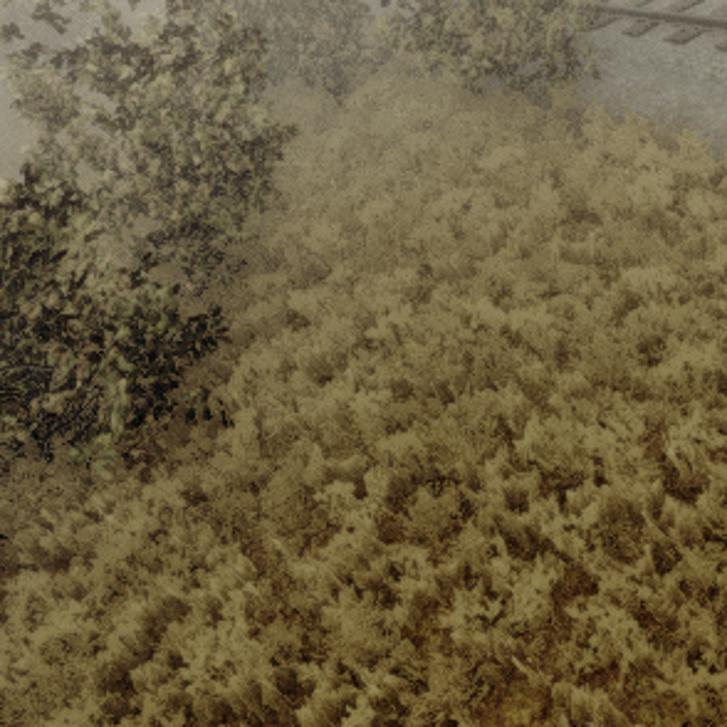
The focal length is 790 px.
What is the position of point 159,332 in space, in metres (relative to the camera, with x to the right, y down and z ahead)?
(-1.94, -0.34, 8.11)

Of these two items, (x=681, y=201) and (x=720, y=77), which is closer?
(x=681, y=201)

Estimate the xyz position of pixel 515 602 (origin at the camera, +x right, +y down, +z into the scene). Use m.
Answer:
(1.07, 1.61, 5.49)

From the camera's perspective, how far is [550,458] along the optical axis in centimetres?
674

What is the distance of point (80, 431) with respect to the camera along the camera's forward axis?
882 centimetres

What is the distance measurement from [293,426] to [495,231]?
3.44m

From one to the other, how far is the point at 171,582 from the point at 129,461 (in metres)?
2.06

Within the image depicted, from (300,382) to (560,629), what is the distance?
13.3ft

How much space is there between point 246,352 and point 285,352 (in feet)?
2.31

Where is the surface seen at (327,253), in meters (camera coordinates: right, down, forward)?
(-0.43, -1.52, 10.77)

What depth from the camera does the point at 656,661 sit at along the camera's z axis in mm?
5005

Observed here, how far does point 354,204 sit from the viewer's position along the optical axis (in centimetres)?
1150

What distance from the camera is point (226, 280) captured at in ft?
33.6

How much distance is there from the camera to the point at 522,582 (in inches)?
222

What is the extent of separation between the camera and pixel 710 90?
9.66 meters

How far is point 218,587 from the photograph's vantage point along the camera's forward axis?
692 centimetres

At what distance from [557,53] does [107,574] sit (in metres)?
8.88

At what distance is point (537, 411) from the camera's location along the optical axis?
23.6 feet

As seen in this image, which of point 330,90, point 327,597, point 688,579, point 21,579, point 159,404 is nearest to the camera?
point 688,579

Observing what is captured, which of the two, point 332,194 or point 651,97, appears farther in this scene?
point 332,194

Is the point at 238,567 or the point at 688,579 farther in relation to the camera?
the point at 238,567

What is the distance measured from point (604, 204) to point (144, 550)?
242 inches

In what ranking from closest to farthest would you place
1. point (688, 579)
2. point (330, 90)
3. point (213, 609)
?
1. point (688, 579)
2. point (213, 609)
3. point (330, 90)
